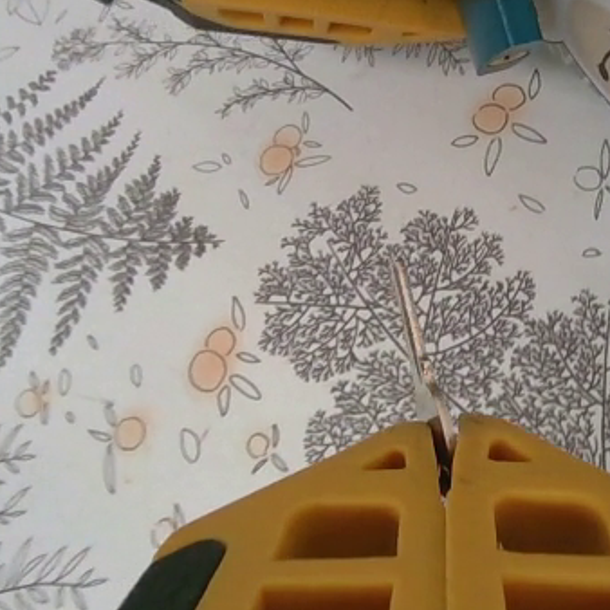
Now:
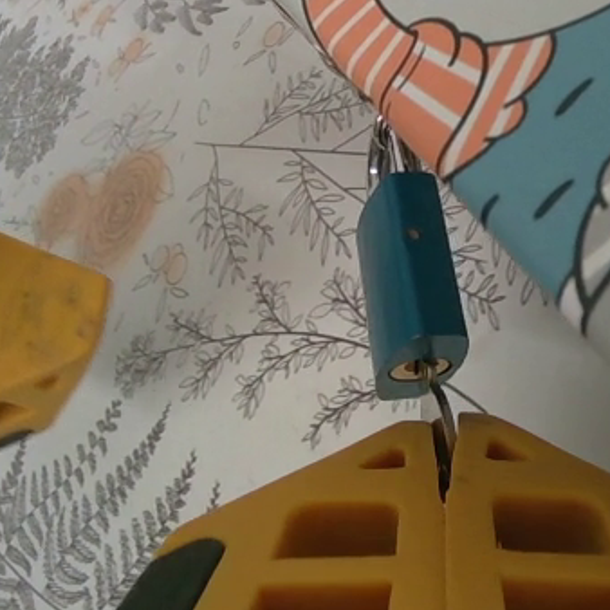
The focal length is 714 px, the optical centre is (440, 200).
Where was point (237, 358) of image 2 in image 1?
[170, 56]
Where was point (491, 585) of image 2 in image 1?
on the gripper
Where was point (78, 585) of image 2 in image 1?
out of view
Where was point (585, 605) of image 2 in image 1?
on the gripper
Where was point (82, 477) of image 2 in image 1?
[9, 119]
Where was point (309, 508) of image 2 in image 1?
on the gripper
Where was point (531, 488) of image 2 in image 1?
on the gripper
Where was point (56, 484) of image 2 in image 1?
out of view
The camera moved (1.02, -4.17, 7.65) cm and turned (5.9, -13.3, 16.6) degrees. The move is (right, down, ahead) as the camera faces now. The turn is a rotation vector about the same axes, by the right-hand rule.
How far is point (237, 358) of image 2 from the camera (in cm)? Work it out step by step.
Match in image 1: (170, 56)
Lens distortion: small
Without the rotation = (170, 56) rotated by (-5.9, 13.3, -16.6) degrees = (330, 191)
Shift in y = 191 − 358 = -167 px
Pixels from centre = 191 − 200 = -9 px
Depth = (focal length × move down − pixels from centre × move ahead) ÷ shift = (714 × (-4.17) − (-9) × 7.65) ÷ (-167) = (-2977.38 − (-68.85)) ÷ (-167) = -2908.53 ÷ (-167) = 17.4 cm
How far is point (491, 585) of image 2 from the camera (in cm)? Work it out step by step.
Match in image 1: it moves with the camera, so can't triangulate
Depth by eye ≈ 5.8 cm
